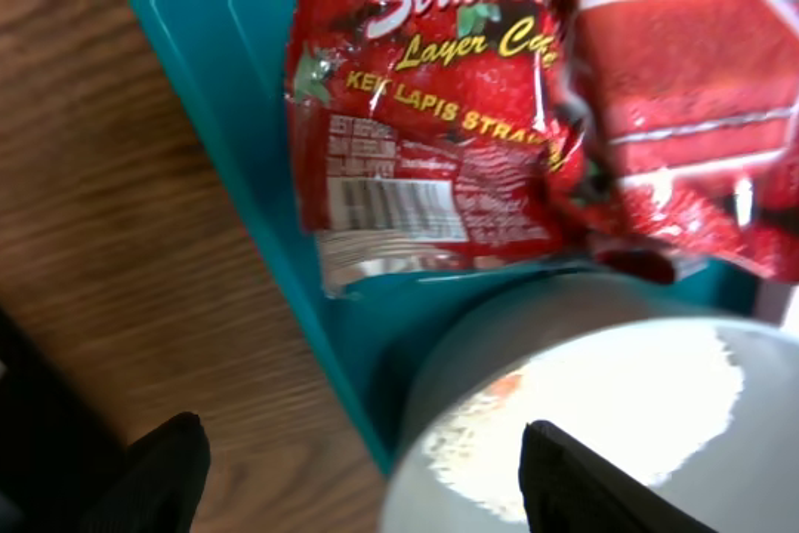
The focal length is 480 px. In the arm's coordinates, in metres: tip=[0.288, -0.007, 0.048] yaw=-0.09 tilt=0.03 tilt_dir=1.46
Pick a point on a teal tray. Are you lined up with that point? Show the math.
Teal tray: pixel (375, 330)
Going straight down, the gripper lands at: (362, 311)
Gap right in the image ≈ 0.004 m
Gap up in the image ≈ -0.009 m
Image right, in the arm's axes = (cos(yaw), sin(yaw)) = (cos(-0.09), sin(-0.09)) = (0.996, -0.090)
Image up, in the arm's axes = (-sin(yaw), cos(yaw)) = (0.090, 0.996)
Move = gap right * image right + gap up * image up = 0.004 * (0.996, -0.090) + (-0.009) * (0.090, 0.996) = (0.003, -0.009) m
Goal = tip + move = (0.288, -0.007) + (0.003, -0.009) = (0.291, -0.016) m
Distance to move = sqrt(0.003^2 + (-0.009)^2) = 0.009 m
Lined up (within 0.02 m)? 0.009 < 0.02, so yes
